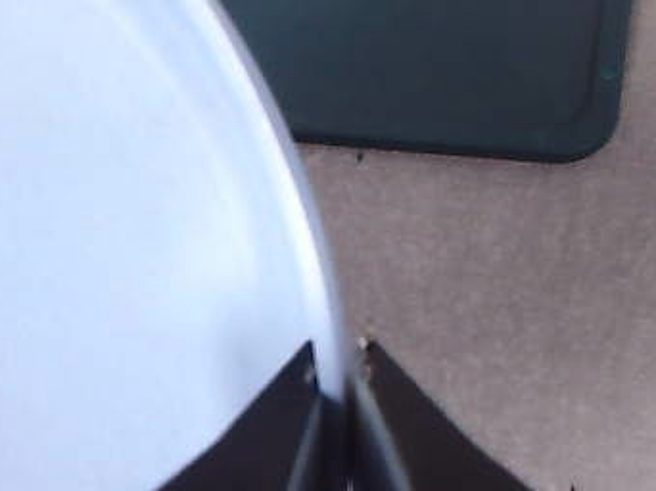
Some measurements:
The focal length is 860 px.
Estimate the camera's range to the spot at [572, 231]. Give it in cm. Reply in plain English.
Looking through the camera, the spot at [572, 231] is about 35.5 centimeters away.
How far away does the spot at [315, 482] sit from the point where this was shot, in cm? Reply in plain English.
The depth of the spot at [315, 482] is 11.0 centimeters.
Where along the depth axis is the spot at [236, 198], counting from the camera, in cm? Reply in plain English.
The spot at [236, 198] has a depth from the camera of 14.7 centimeters.
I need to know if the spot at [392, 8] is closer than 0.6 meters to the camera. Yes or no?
yes
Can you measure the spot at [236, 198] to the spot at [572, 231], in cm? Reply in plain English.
distance from the spot at [236, 198] to the spot at [572, 231] is roughly 23.8 centimeters
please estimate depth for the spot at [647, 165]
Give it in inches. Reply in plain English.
From where the picture was taken, the spot at [647, 165] is about 14.0 inches away.
